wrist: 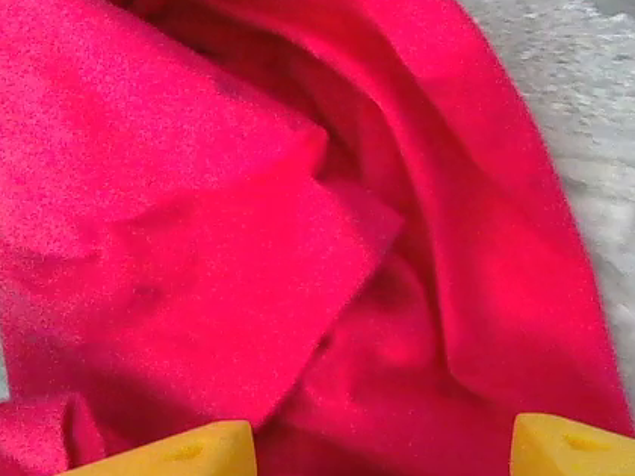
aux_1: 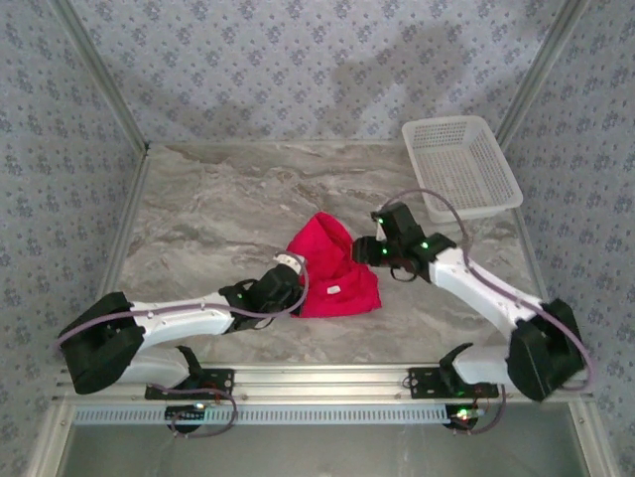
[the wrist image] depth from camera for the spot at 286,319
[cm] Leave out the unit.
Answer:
17.9
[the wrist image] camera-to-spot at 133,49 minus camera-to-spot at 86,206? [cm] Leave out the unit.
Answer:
-3.2
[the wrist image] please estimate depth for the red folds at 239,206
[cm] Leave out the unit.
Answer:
18.1
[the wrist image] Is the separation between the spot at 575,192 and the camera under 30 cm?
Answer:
yes
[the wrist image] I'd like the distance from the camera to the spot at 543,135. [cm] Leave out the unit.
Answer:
18.6
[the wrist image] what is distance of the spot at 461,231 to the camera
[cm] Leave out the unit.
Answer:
18.1
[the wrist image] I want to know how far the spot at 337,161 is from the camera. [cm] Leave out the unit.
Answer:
19.1
